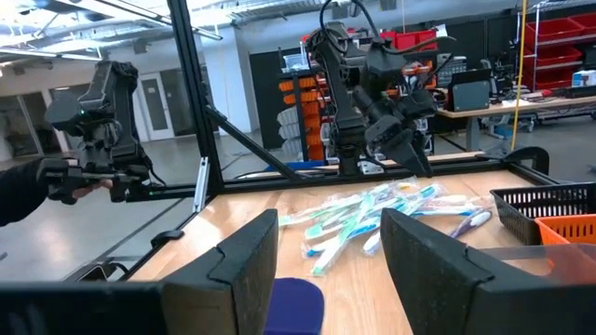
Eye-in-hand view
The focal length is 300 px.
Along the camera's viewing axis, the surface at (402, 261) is 3.5in out.
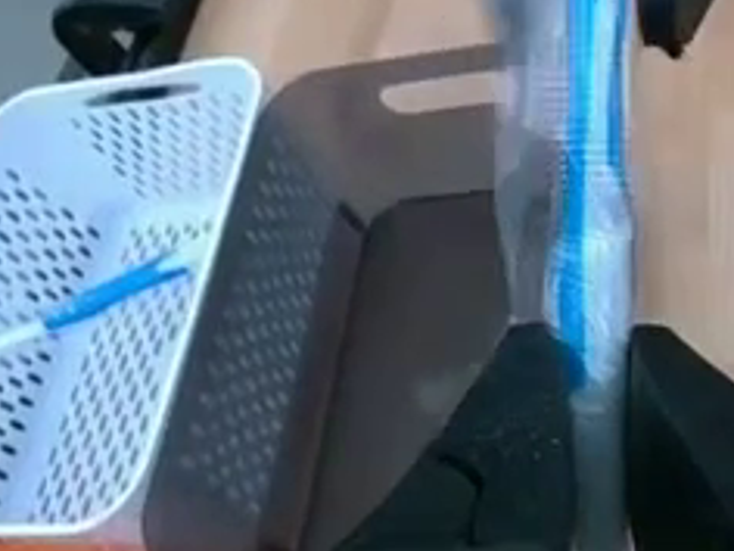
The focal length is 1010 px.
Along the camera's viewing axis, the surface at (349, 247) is 17.2in out.
